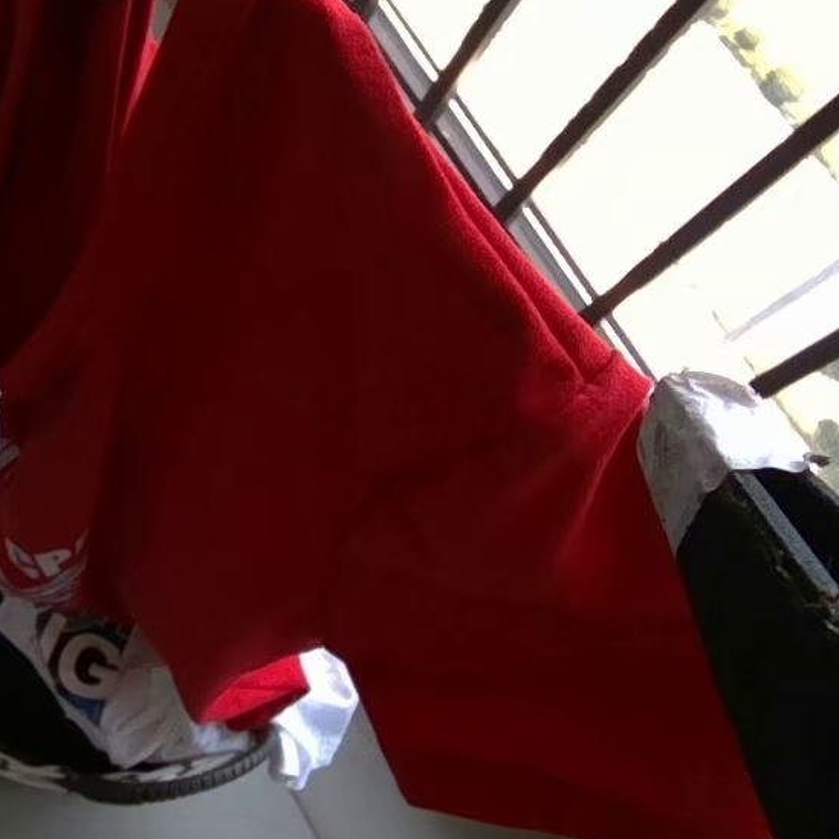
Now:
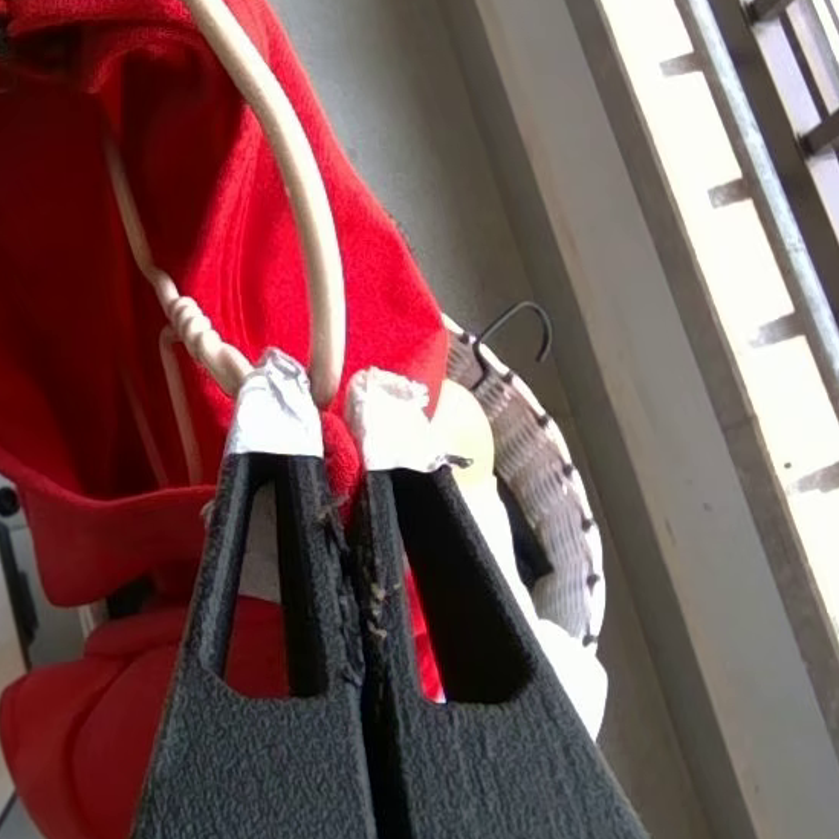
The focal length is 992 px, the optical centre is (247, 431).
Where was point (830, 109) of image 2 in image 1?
[420, 98]
